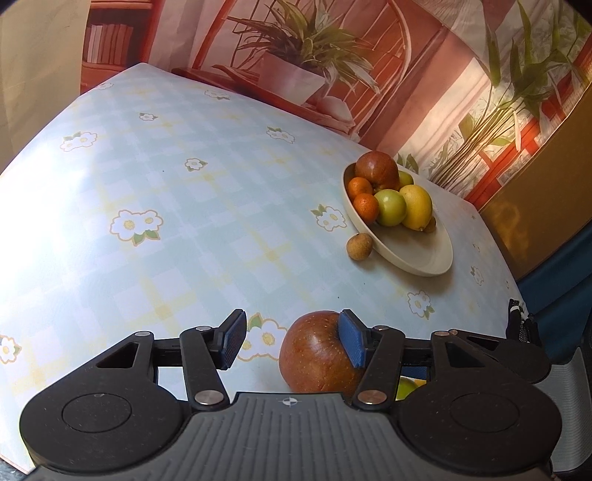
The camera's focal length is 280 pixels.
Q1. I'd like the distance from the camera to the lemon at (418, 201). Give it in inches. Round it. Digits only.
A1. 13

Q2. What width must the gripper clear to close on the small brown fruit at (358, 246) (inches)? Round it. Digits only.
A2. 1

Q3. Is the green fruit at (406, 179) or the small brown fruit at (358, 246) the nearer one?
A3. small brown fruit

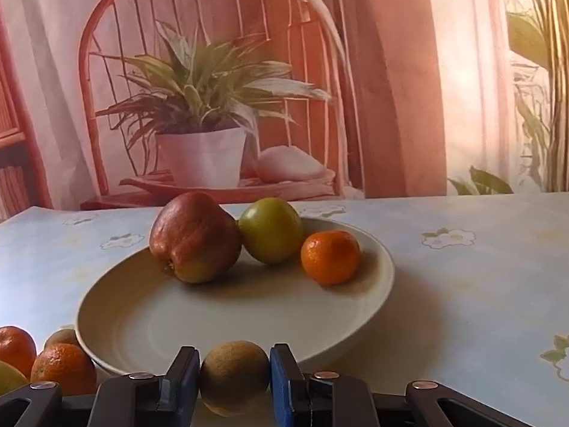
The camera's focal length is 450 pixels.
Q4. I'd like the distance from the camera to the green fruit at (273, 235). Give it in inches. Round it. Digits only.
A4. 12

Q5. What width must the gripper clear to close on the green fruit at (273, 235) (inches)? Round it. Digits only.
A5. 2

